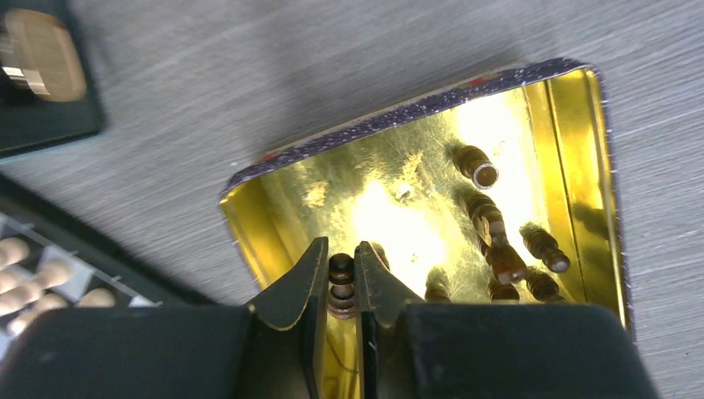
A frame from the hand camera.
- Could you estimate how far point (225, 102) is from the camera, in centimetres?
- It's 20.5 cm away.
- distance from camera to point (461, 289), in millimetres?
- Depth: 232 mm.
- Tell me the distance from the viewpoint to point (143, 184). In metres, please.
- It's 0.228 m away.
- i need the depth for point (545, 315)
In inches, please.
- Around 1.3 in.
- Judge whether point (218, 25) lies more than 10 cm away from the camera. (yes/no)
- yes
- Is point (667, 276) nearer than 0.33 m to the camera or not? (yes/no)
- yes
